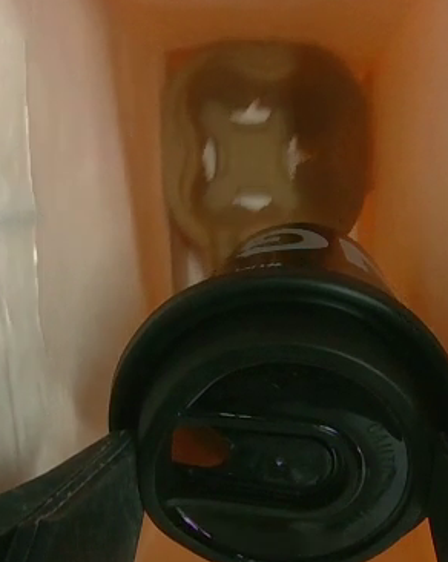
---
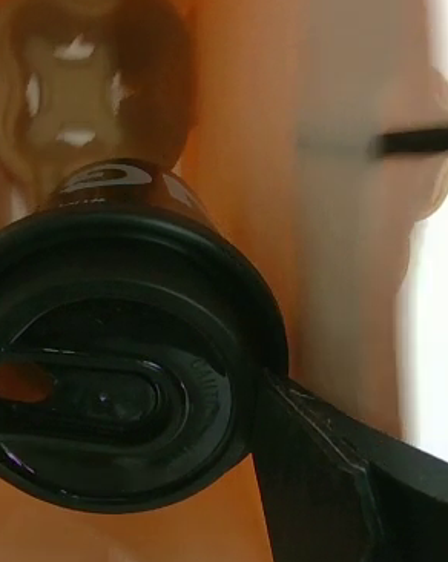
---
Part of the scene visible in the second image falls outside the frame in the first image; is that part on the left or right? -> right
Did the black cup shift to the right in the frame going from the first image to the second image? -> no
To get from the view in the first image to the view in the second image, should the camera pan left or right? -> right
